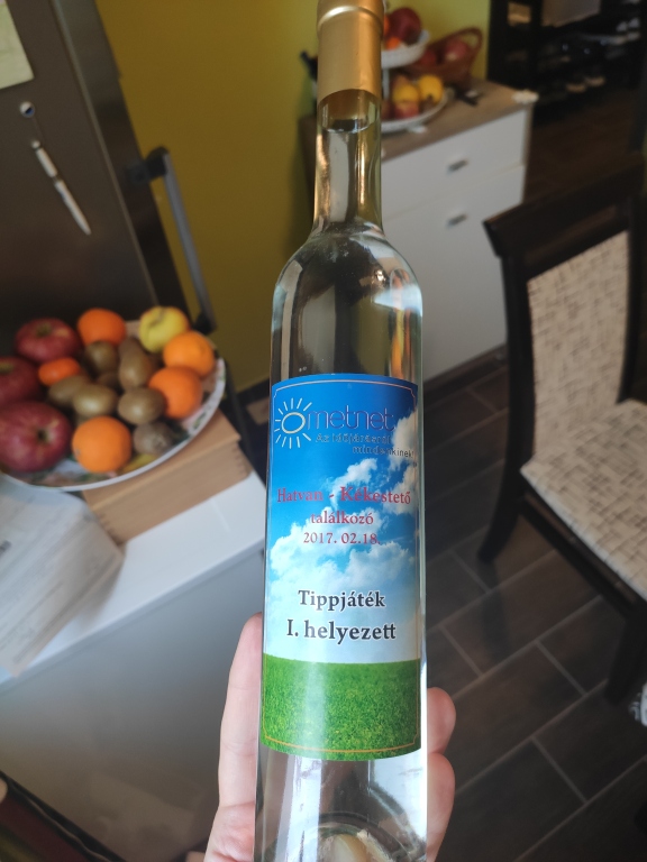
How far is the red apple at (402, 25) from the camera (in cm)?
135.6
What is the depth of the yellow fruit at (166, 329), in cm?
95.5
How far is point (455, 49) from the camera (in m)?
1.556
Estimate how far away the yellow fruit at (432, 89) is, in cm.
143.7
